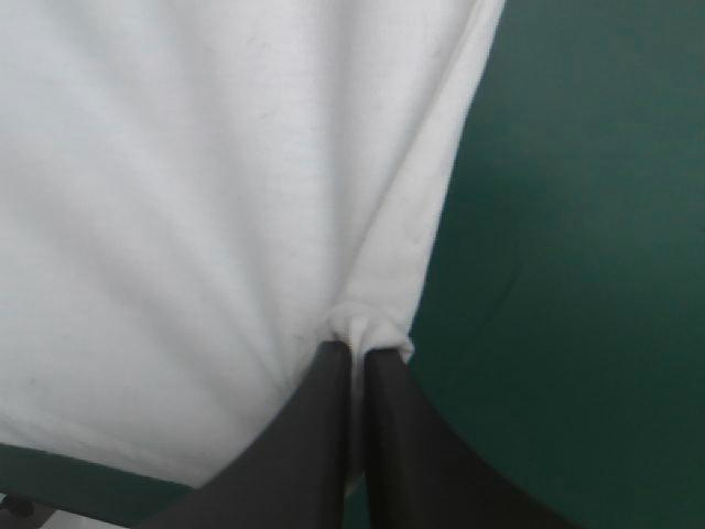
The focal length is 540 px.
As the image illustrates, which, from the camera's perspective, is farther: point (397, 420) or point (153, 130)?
point (153, 130)

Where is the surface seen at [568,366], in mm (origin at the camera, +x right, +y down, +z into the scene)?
(75, 44, 189)

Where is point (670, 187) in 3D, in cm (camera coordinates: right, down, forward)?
(9.8, -1.6, 16.8)

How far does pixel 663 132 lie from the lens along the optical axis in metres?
0.163

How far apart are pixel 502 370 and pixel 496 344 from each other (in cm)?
1.1

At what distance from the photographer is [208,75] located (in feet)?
0.542

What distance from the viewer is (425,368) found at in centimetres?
19.5

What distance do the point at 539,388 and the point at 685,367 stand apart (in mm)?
47

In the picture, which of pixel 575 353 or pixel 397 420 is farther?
pixel 575 353

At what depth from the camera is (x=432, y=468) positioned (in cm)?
7.3

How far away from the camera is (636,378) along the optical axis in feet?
0.611

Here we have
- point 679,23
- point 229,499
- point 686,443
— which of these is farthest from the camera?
point 686,443

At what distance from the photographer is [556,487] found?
20.3 cm

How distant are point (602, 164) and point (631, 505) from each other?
0.128 m

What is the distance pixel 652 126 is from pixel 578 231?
0.037 meters

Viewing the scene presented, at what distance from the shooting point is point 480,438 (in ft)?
0.660

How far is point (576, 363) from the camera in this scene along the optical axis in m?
0.188

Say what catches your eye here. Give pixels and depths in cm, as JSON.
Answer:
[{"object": "T-shirt", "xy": [199, 187], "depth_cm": 16.9}]
